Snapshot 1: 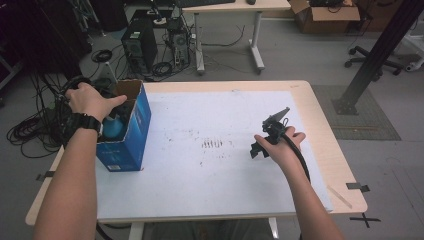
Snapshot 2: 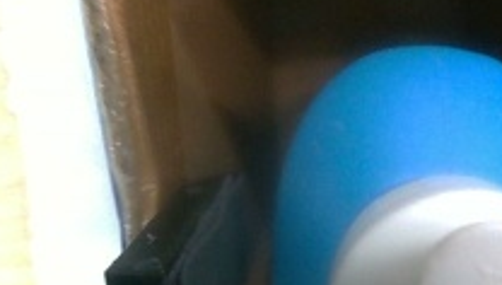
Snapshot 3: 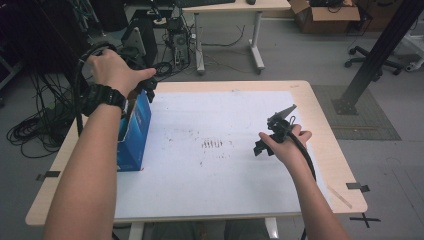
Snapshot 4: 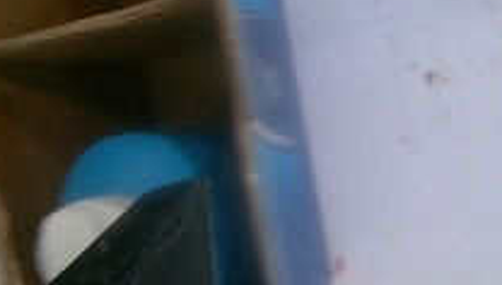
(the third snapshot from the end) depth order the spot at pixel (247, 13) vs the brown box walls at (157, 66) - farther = spot at pixel (247, 13)
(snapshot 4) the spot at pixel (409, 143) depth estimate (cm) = 32.3
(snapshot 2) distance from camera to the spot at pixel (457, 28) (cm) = 22.7
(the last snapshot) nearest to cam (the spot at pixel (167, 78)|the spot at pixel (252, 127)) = spot at pixel (252, 127)
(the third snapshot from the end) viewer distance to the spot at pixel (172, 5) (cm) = 11.5
